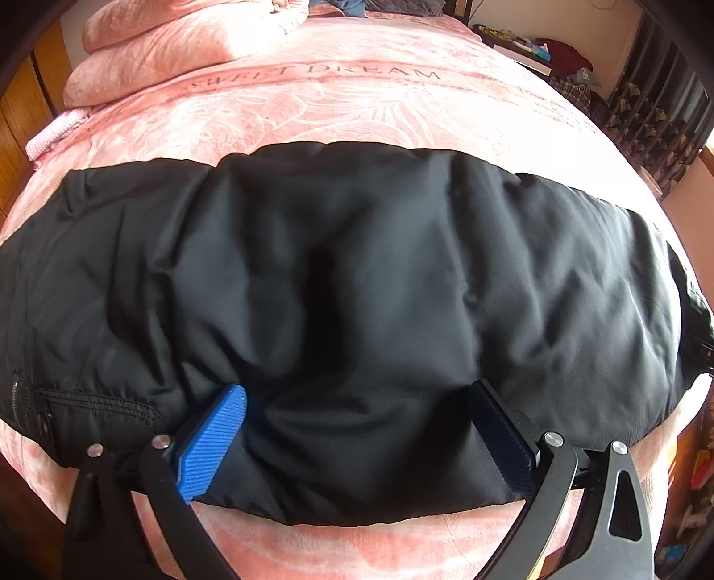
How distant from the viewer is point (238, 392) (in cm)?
9.7

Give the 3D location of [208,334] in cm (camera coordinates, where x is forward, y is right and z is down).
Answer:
(10.1, -6.1, 1.3)

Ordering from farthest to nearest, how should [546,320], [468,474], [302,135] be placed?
[302,135], [546,320], [468,474]

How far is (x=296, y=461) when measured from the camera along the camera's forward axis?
9.4 cm

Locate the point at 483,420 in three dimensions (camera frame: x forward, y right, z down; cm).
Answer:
(8.8, 4.8, 4.4)

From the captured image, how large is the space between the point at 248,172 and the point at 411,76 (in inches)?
13.37

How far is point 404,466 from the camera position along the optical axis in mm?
95

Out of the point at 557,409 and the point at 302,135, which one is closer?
the point at 557,409

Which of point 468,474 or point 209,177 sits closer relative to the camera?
point 468,474

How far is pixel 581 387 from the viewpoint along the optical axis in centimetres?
10.3

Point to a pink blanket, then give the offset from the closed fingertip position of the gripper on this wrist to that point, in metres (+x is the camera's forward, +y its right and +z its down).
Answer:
(312, 98), offset (0.110, -0.049, -0.264)

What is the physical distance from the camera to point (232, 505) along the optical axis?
0.084m

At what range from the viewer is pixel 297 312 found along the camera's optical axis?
11.0 cm

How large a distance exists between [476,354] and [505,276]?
39 millimetres

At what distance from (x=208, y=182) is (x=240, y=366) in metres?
0.100

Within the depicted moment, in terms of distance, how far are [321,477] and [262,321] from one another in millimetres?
68

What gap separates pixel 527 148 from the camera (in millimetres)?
224

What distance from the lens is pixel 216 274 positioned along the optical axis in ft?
0.350
